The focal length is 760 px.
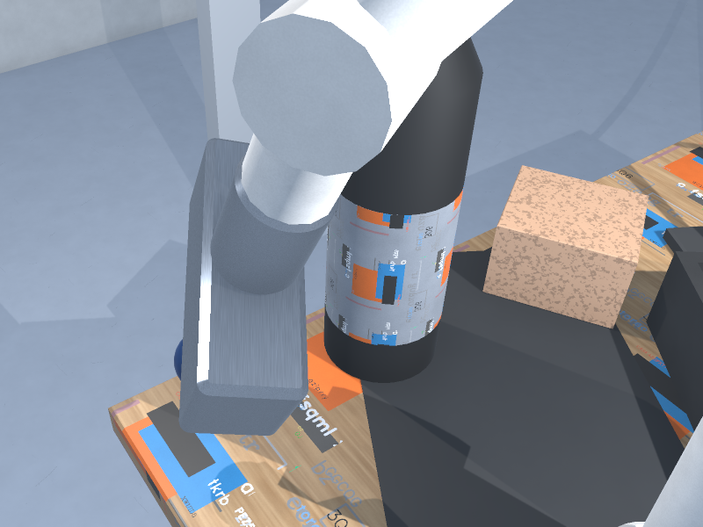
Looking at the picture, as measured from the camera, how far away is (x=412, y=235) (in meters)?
0.48

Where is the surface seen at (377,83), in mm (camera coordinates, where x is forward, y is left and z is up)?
(218, -7, 52)

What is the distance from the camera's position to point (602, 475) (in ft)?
1.68

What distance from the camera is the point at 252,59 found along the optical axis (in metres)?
0.23

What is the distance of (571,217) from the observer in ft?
2.01

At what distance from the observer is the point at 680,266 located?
57.2 centimetres

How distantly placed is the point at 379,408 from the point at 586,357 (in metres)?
0.17

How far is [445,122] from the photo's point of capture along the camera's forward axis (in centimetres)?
43.0

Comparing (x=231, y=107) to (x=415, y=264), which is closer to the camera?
(x=415, y=264)

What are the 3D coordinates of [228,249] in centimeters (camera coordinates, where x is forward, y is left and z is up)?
(32.7, 5.3, 0.6)

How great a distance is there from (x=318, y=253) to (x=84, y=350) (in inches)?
23.90

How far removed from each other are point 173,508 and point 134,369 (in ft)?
3.88

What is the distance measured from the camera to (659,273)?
679mm

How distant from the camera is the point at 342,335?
1.808 feet

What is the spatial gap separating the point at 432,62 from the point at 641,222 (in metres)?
0.43

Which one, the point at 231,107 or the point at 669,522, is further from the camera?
the point at 231,107

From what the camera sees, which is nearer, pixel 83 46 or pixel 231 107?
pixel 231 107

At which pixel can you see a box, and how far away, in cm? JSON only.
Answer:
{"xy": [567, 246], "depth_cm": 58.9}
